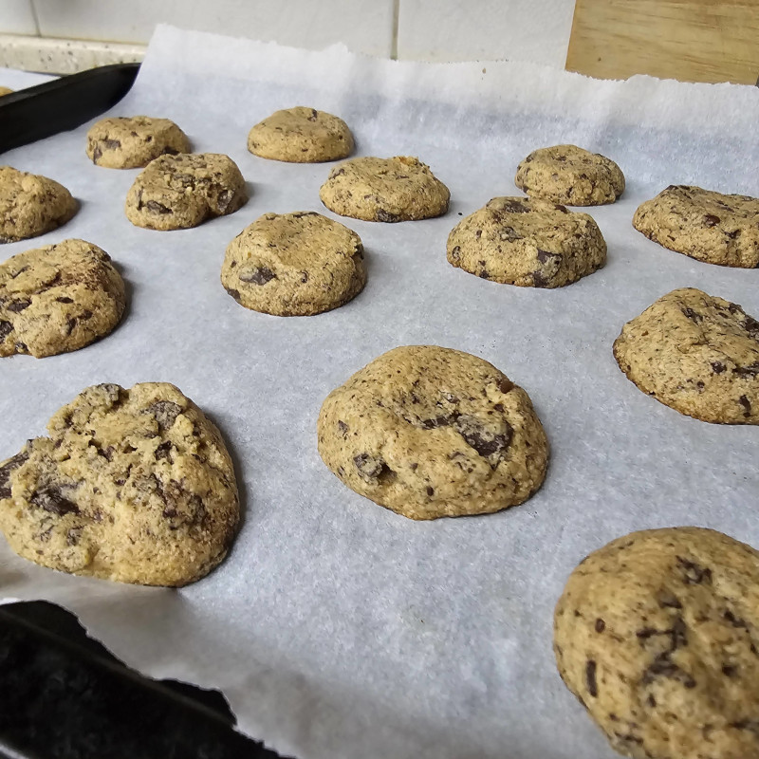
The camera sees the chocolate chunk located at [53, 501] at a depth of 0.25 meters.
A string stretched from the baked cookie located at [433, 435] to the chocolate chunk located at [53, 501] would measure 0.10 meters.
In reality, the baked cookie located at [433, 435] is 0.06 meters wide.
